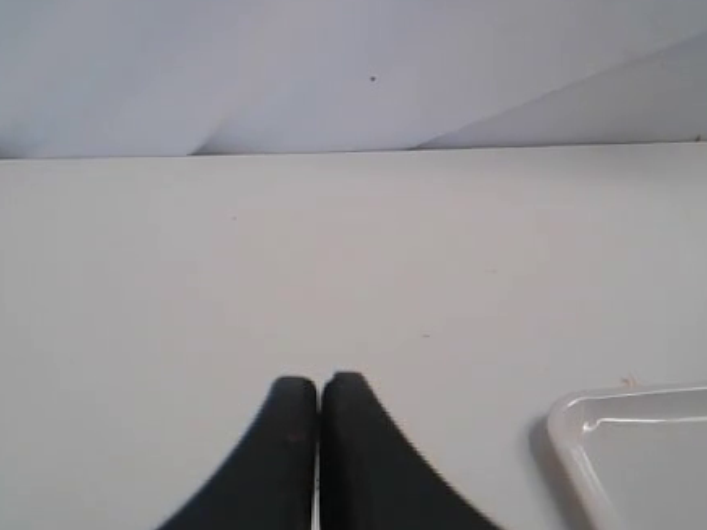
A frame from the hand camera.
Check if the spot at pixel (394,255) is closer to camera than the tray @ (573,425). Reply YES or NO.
NO

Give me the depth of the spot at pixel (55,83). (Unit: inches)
Roughly 24.6 inches.

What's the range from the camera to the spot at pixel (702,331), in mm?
Somewhere near 475 millimeters.

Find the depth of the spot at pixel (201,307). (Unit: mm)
About 493 millimeters.

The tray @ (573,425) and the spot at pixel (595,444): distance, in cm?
It's about 1.4 centimeters.

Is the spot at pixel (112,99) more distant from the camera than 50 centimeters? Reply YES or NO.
YES

